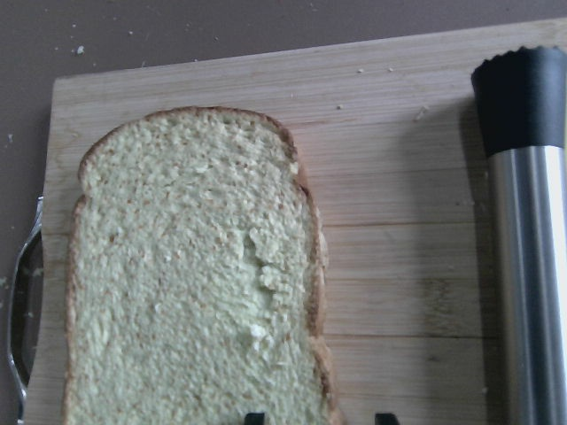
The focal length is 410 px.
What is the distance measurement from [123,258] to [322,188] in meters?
0.091

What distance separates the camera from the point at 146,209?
177 mm

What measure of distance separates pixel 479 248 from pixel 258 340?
0.316 ft

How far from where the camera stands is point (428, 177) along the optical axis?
0.175m

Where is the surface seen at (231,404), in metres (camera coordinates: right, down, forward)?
(-0.020, 0.074, 0.156)

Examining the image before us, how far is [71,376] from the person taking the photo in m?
0.169

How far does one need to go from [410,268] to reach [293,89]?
0.097 metres

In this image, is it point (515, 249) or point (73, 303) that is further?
point (73, 303)

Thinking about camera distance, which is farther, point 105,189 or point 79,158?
point 79,158

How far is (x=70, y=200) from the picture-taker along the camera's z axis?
207 millimetres

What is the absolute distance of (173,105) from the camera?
20.5cm

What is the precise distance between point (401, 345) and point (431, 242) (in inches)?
1.73

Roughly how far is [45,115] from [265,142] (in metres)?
0.150

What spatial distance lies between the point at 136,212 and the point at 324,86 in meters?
0.102

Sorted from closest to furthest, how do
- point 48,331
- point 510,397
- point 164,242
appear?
point 510,397
point 164,242
point 48,331

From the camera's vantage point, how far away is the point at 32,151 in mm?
236

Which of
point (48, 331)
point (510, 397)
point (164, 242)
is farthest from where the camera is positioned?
point (48, 331)

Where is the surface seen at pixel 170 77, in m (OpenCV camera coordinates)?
(-0.058, -0.068, 0.208)

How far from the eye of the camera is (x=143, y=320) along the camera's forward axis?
0.168 meters

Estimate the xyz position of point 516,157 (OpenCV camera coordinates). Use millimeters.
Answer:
(82, -19, 145)

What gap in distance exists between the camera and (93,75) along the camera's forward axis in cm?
21.7

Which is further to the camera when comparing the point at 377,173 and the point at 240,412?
the point at 377,173

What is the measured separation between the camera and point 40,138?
0.237 meters
